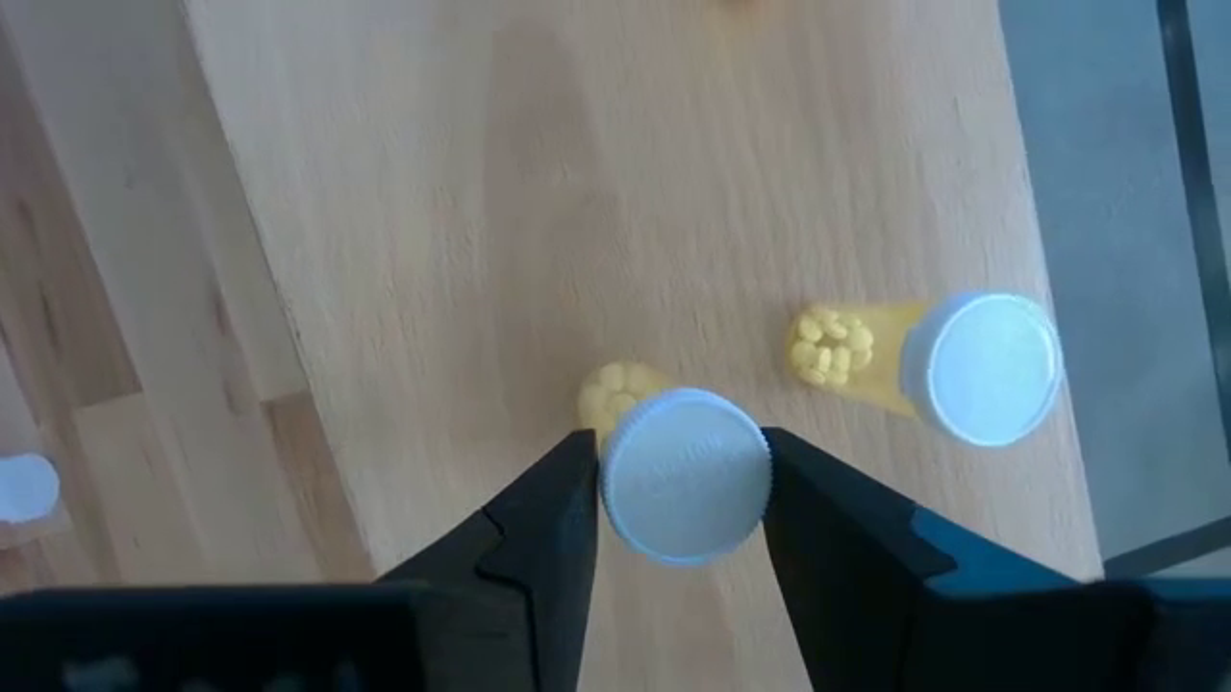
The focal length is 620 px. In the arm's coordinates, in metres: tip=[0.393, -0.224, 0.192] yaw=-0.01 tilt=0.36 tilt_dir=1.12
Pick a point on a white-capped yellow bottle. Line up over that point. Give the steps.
White-capped yellow bottle: at (678, 473)
Spot straight below the gripper: (687, 453)
Error right in the image ≈ -0.005 m
Error up in the image ≈ 0.000 m
Image right, in the arm's axes = (cos(yaw), sin(yaw)) = (cos(-0.01), sin(-0.01)) = (1.000, -0.010)
Image up, in the arm's axes = (-sin(yaw), cos(yaw)) = (0.010, 1.000)
Move = error right × image right + error up × image up = -0.005 × (1.000, -0.010) + 0.000 × (0.010, 1.000) = (-0.005, 0.000) m
New position = tip + move = (0.393, -0.224) + (-0.005, 0.000) = (0.388, -0.224) m
Length of the move = √((-0.005)² + 0.000²) = 0.005 m
Lined up already (within 0.02 m)? 0.005 < 0.02, so yes
